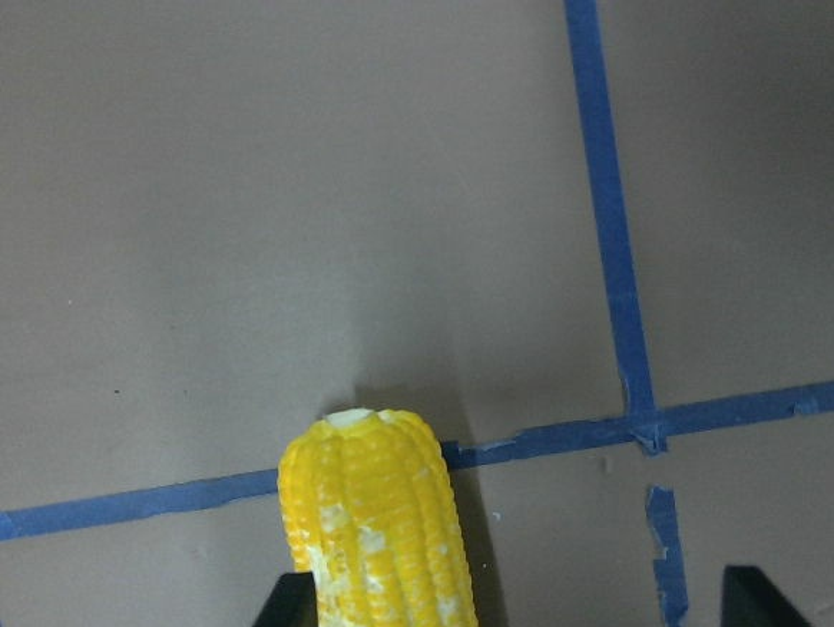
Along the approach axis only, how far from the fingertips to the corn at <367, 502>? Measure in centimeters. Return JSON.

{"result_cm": 1.8}

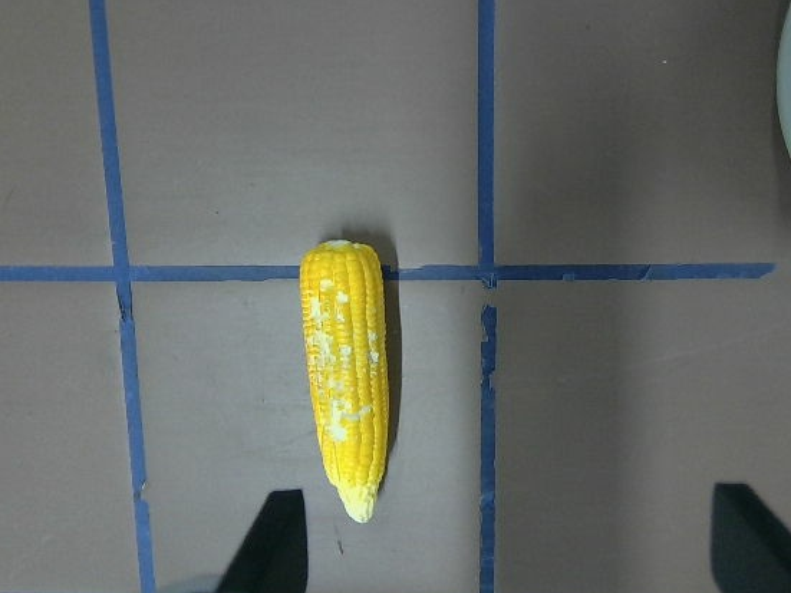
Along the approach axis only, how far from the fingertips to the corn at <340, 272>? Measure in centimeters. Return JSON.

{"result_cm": 23.0}

